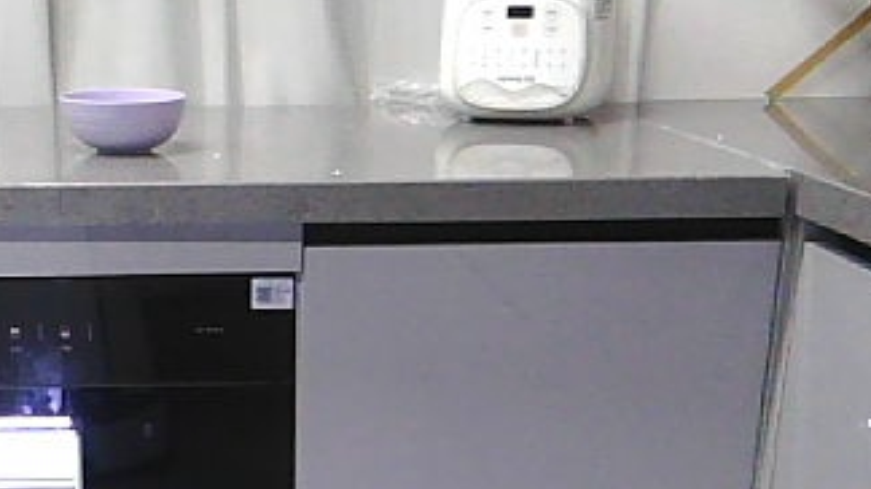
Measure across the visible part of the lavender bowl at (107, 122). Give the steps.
True size ≈ 11.6 cm
Edges: (68, 122), (181, 122)
Size in pixels = 181 − 68 = 113 px
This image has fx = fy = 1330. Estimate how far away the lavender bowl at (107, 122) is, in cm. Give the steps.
Distance = focal length × true size / size in pixels = 1330 × 11.6 / 113 = 136.5 cm
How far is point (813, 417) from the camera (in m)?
1.23
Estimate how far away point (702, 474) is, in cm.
135.4
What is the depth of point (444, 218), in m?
1.25
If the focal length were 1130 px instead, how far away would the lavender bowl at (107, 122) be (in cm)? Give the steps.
Distance = focal length × true size / size in pixels = 1130 × 11.6 / 113 = 116.0 cm
